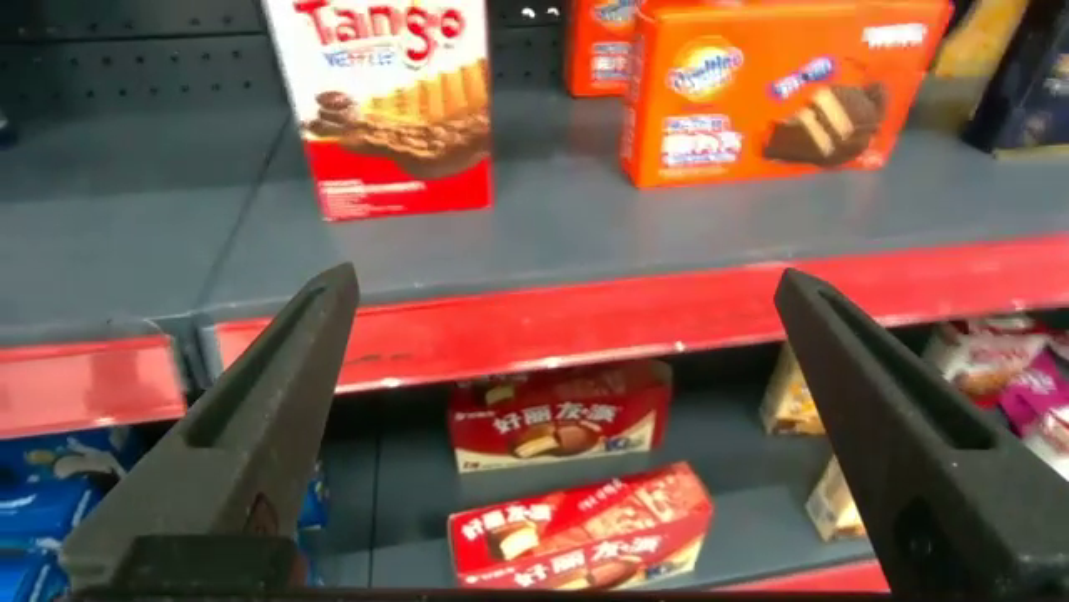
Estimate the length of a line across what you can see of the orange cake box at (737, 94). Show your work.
Actual size ~ 17.8 cm
Opposite edges: (627, 94), (916, 94)
Size in the image = 916 - 627 = 289 px
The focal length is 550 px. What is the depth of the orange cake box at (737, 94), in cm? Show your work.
Distance = focal length * actual size / size in the image = 550 * 17.8 / 289 = 33.9 cm
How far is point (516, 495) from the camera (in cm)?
62.4
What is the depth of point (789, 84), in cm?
31.2
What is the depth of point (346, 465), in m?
0.662
